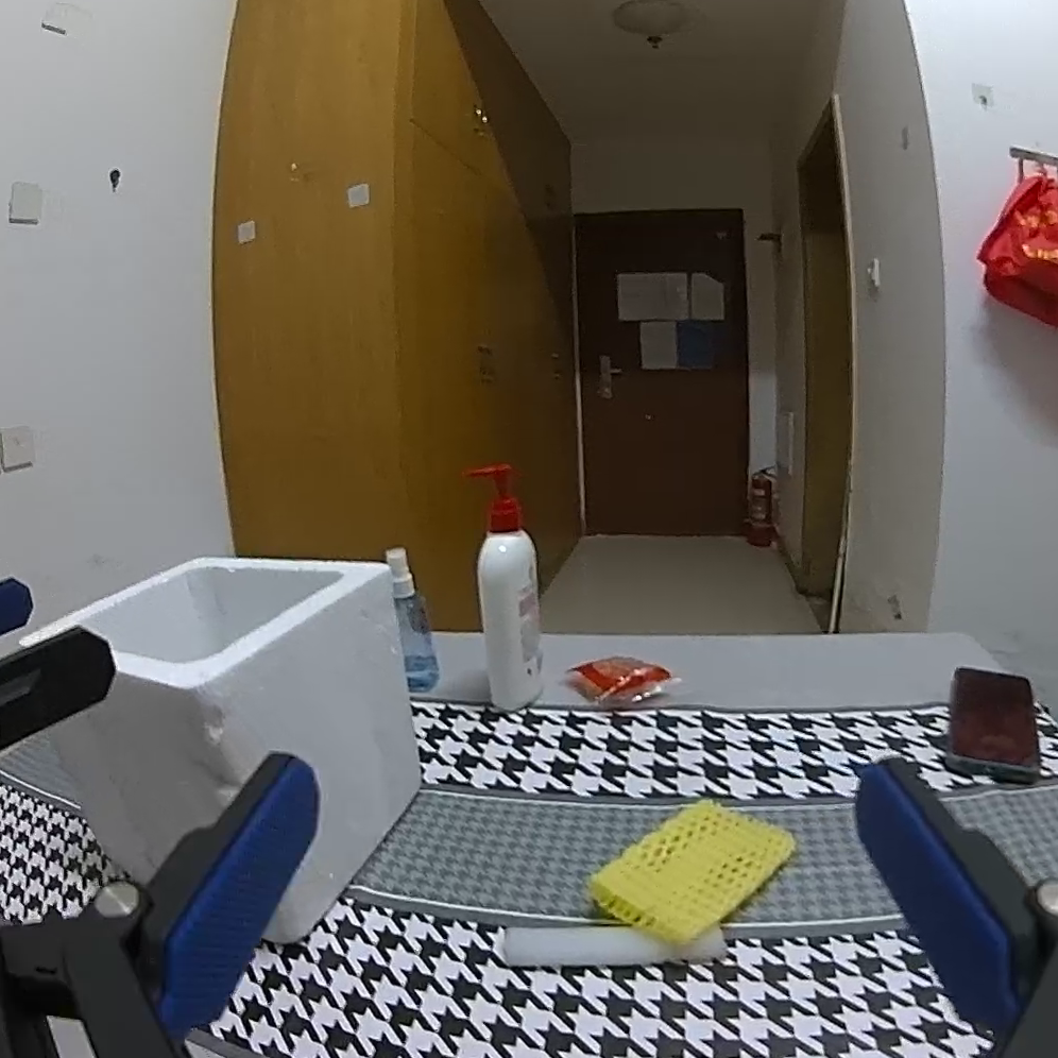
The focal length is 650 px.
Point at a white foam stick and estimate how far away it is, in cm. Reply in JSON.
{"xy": [606, 945], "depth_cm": 27.9}
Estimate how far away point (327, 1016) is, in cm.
23.8
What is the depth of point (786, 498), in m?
3.375
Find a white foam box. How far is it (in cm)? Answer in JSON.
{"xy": [235, 698], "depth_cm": 25.0}
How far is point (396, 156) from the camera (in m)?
1.355
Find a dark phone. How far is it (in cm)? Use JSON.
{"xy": [994, 724], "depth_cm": 42.9}
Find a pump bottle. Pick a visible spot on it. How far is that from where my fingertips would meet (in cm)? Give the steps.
Where the fingertips would meet: pixel (591, 751), depth ~ 12.9 cm
Pump bottle: pixel (509, 618), depth ~ 51.3 cm
Ahead = object depth - fingertip depth = 51.3 - 12.9 = 38.4 cm
Right of the fingertips ~ -6.1 cm
Down from the fingertips ~ 0.0 cm
Total distance = sqrt(ahead**2 + right**2 + down**2) = sqrt(38.4**2 + (-6.1)**2 + 0.0**2) = 38.9 cm
